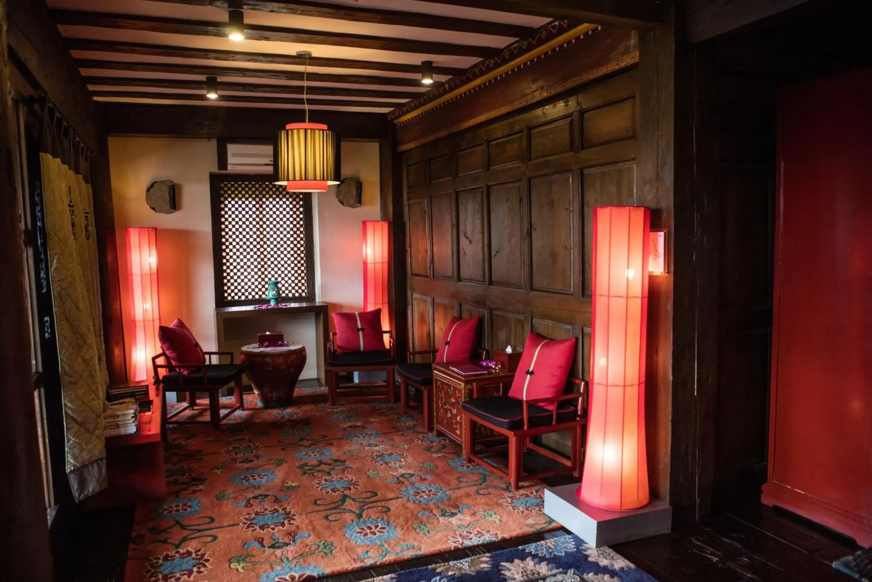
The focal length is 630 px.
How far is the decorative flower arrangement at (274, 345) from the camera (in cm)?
616.0
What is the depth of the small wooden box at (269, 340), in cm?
628.5
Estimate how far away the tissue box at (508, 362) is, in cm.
460.2
